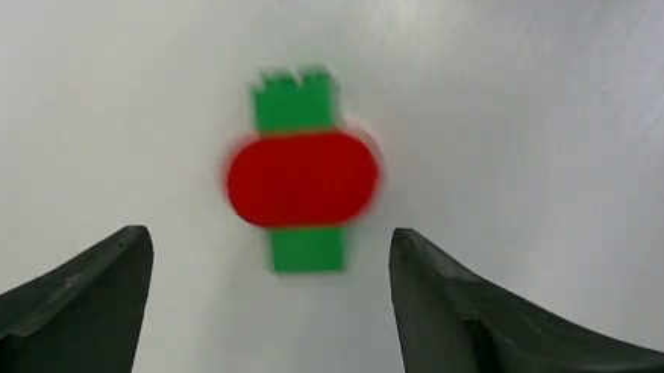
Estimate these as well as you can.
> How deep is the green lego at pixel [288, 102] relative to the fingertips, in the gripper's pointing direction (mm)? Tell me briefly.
About 85 mm along the axis.
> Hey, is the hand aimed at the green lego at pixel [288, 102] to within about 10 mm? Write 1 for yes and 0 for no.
0
